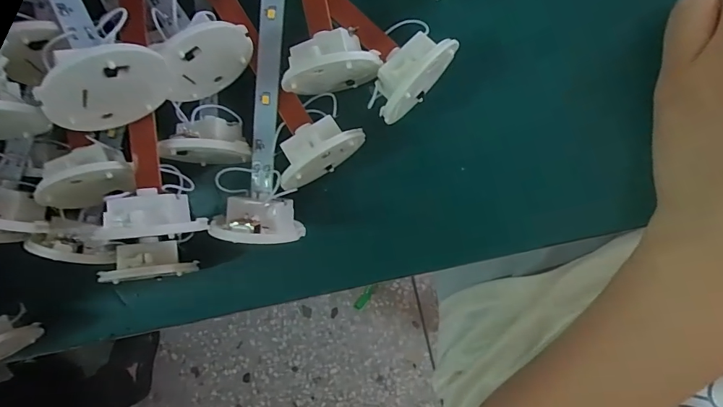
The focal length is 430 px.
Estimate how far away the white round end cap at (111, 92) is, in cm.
13.6
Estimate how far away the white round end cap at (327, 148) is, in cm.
17.2
